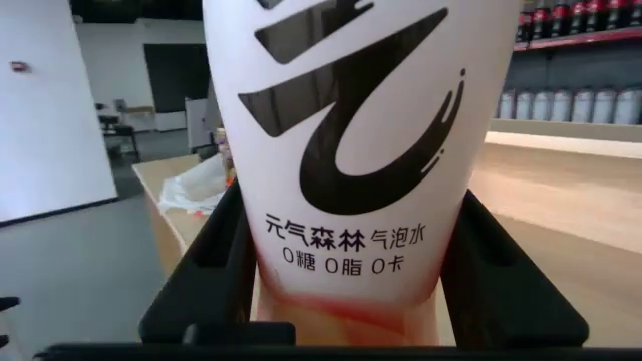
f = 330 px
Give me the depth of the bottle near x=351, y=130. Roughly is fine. around 6 cm
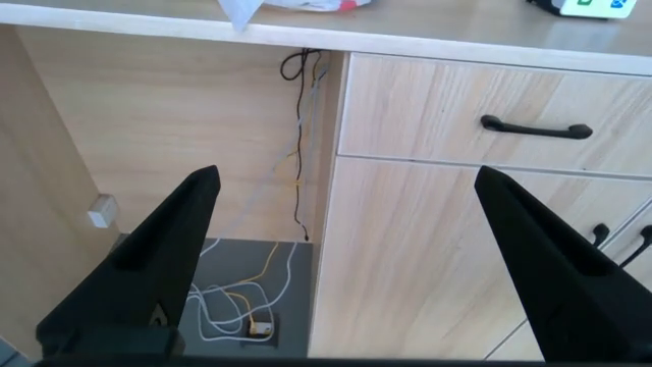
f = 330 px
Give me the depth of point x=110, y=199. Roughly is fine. around 114 cm
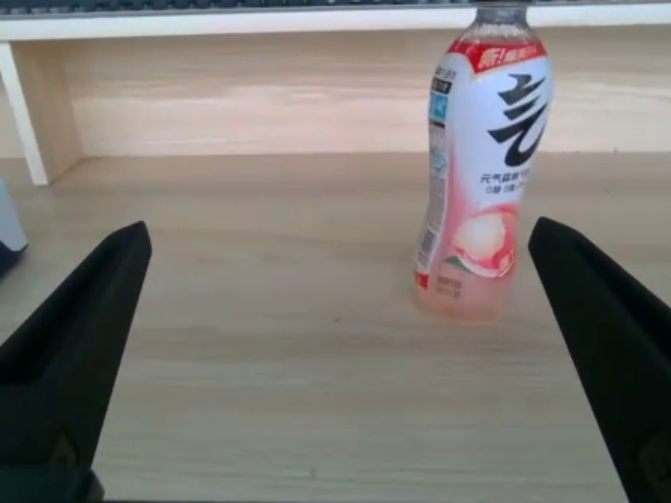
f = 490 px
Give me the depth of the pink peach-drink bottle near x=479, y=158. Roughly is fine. around 28 cm
